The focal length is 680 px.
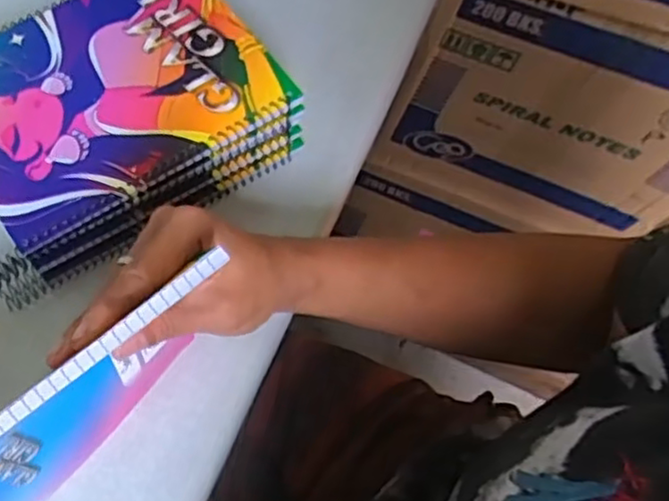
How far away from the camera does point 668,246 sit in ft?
1.252

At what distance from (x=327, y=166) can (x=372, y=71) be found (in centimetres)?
9.9

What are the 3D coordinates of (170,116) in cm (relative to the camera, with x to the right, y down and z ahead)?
(-10.2, -8.1, 40.4)

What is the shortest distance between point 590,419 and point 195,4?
0.329 meters

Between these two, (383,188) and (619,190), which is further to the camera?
(383,188)

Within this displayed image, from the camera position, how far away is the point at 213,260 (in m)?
0.278

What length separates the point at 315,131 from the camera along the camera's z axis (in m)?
0.489

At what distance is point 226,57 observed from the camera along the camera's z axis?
42.9 cm

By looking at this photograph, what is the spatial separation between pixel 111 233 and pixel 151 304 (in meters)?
0.162

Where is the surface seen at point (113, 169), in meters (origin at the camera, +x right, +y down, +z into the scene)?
(-0.131, -0.048, 0.381)

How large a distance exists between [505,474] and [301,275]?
0.427ft

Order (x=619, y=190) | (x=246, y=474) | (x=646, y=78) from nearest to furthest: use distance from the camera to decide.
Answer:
1. (x=246, y=474)
2. (x=646, y=78)
3. (x=619, y=190)

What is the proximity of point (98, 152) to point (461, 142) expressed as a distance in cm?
54.5

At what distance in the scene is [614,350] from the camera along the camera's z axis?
344mm

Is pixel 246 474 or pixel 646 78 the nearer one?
pixel 246 474

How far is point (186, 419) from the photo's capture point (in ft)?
1.236

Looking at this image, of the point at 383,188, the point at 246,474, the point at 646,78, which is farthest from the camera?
the point at 383,188

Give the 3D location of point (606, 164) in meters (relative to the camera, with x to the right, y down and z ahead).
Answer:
(0.261, -0.084, 0.812)

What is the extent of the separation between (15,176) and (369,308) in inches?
8.41

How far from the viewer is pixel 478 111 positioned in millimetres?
807

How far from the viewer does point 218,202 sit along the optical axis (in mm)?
445

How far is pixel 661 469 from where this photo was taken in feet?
0.891

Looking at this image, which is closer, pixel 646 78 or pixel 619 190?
pixel 646 78
